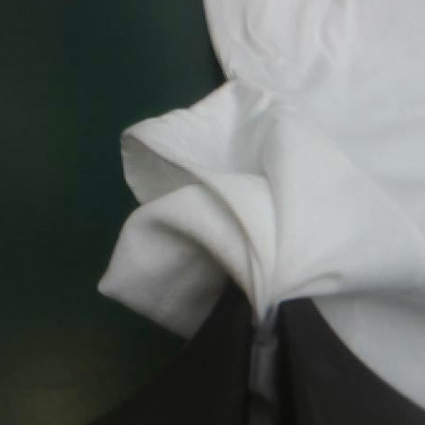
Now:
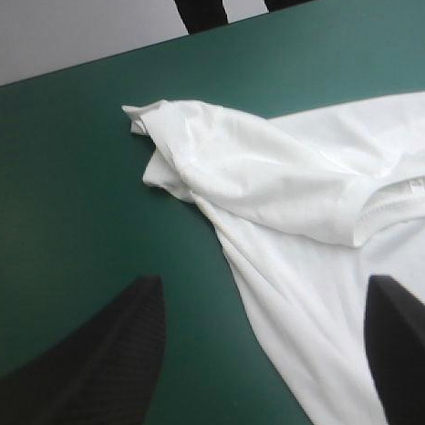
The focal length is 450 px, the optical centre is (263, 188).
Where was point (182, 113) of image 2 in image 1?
out of view
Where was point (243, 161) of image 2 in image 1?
out of view
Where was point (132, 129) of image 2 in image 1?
out of view
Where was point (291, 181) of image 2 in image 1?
out of view
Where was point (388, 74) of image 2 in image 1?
out of view
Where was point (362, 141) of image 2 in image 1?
out of view
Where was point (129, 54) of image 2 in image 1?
out of view
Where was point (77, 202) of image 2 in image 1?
out of view
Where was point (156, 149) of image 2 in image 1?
out of view
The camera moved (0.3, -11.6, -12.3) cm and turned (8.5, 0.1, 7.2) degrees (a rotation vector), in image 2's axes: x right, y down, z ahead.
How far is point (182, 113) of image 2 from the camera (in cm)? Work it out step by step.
Match in image 1: out of view, so can't triangulate
Depth by eye ≈ 50.9 cm
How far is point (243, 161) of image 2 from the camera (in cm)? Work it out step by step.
Match in image 1: out of view, so can't triangulate
Depth by eye ≈ 49.5 cm
